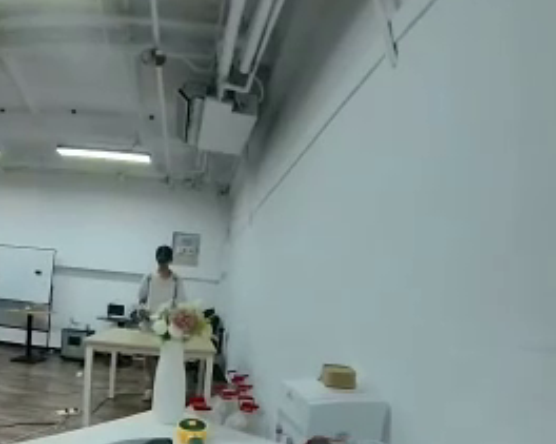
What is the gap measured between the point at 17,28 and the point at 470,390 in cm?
432.0

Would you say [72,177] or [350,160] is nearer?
[350,160]

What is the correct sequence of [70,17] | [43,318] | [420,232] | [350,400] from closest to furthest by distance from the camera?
[350,400]
[420,232]
[70,17]
[43,318]

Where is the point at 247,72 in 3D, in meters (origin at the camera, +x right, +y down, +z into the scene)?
(-0.215, -1.165, 2.416)

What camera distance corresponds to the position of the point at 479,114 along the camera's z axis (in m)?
0.826

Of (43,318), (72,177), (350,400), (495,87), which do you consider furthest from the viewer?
(72,177)

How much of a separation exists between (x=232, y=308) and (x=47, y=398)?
2594 millimetres

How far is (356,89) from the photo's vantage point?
5.203ft

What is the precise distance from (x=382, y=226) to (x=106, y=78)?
3630 mm

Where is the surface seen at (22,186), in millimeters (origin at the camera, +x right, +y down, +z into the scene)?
(-4609, -840, 4788)

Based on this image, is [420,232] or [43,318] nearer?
[420,232]

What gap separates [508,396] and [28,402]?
351.1 cm

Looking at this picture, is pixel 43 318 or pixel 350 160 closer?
pixel 350 160

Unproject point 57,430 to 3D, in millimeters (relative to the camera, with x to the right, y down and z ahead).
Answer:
(-1709, 1586, 1775)

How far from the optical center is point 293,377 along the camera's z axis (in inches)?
69.80

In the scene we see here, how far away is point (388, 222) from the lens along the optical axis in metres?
1.189

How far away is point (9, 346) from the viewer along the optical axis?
403.4cm

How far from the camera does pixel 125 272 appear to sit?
507.9cm

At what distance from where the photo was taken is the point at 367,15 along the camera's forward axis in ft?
5.154

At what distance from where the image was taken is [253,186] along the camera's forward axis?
3998mm

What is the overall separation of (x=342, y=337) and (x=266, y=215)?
6.368ft

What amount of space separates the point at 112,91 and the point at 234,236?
8.665ft

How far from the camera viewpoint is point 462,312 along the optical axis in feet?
2.532
